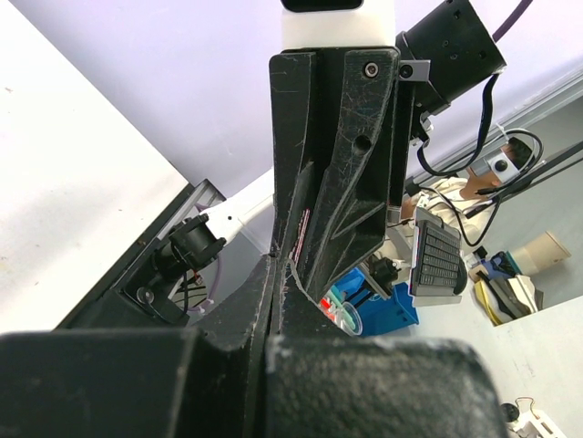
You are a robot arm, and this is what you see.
1. Would the white counter located at (65, 182) be more than 90 centimetres from the camera in this shot?
No
2. Would the spot at pixel (396, 362) be more than 6 centimetres from the camera in this shot?
No
3. Would the dark keyboard located at (438, 260) be more than 40 centimetres from the camera in this shot?
Yes
4. Would the spot at pixel (149, 82) be more than 200 centimetres from the camera in this shot?
No
5. Would the spot at pixel (363, 71) be more than 20 centimetres from the camera in this shot?
No
6. Would the spot at pixel (558, 419) be more than 80 centimetres from the camera in this shot?
Yes
7. Which is at less depth: the spot at pixel (98, 101) or the spot at pixel (337, 274)?
The spot at pixel (337, 274)
